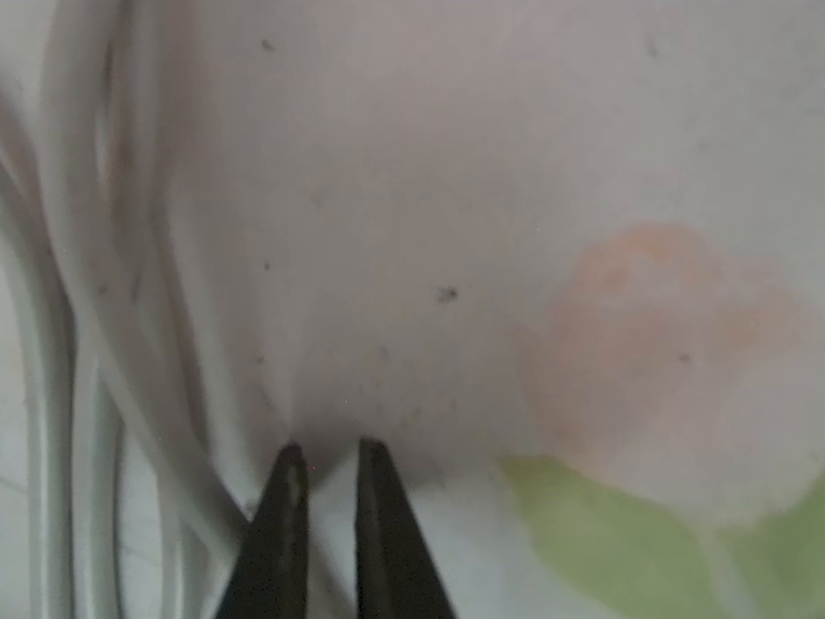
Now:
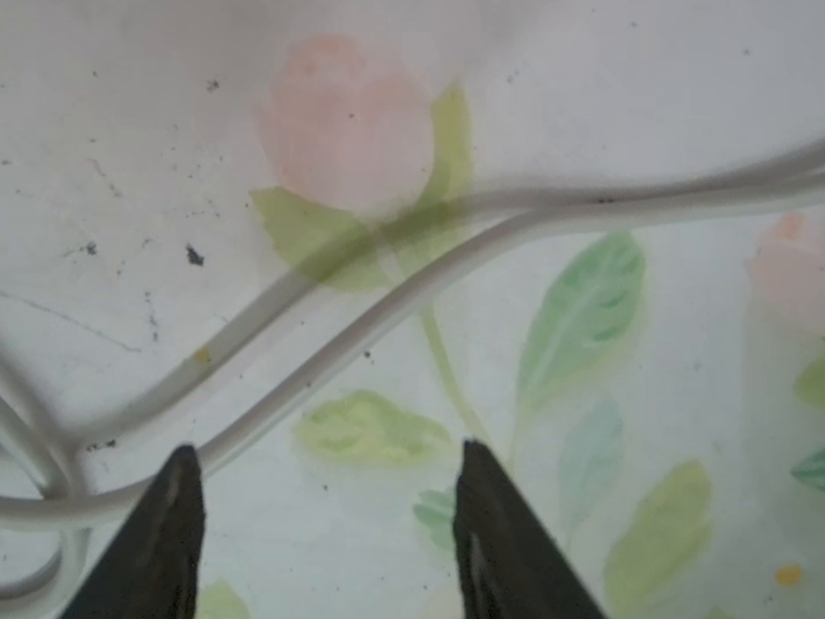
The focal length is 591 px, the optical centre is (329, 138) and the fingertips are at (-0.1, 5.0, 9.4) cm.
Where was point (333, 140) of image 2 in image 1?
[649, 392]
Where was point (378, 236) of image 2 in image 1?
[716, 551]
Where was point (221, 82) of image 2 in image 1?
[462, 290]
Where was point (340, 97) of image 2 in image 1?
[668, 326]
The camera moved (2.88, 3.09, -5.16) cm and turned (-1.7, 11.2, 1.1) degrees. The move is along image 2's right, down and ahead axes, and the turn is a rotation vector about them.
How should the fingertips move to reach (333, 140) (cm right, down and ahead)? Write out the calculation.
In image 1: (649, 392)
Lens distortion: small
With the camera's turn undone = (649, 392) rotated by (1.7, -11.2, -1.1) degrees = (514, 348)
Shift in y = 348 - 140 = 208 px
Pixels from centre = 348 - 138 = 210 px
Depth = (focal length · move down - pixels from centre · move ahead) / shift = (591 · 3.09 - 210 · (-5.16)) / 208 = (1826.19 - (-1083.6)) / 208 = 2909.79 / 208 = 14.0 cm
Right of the camera = (x - centre x) · depth / focal length = (333 - 329) · 14.0 / 591 = 0.1 cm
Down from the camera = (y - centre y) · depth / focal length = (140 - 138) · 14.0 / 591 = 0.0 cm
From the fingertips = (right, down, depth) - fingertips = (0.1, 0.0, 14.0) - (-0.1, 5.0, 9.4) = (0.2, -5.0, 4.6) cm
Between the fingers? no
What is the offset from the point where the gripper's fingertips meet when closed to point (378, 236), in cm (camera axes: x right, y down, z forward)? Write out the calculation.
In image 1: (716, 551)
Lens distortion: small
With the camera's turn undone = (716, 551) rotated by (1.7, -11.2, -1.1) degrees = (569, 481)
Shift in y = 481 - 236 = 245 px
Pixels from centre = 481 - 138 = 343 px
Depth = (focal length · move down - pixels from centre · move ahead) / shift = (591 · 3.09 - 343 · (-5.16)) / 245 = (1826.19 - (-1769.88)) / 245 = 3596.07 / 245 = 14.7 cm
Right of the camera = (x - centre x) · depth / focal length = (378 - 329) · 14.7 / 591 = 1.2 cm
Down from the camera = (y - centre y) · depth / focal length = (236 - 138) · 14.7 / 591 = 2.4 cm
From the fingertips = (right, down, depth) - fingertips = (1.2, 2.4, 14.7) - (-0.1, 5.0, 9.4) = (1.3, -2.6, 5.3) cm
Between the fingers? no
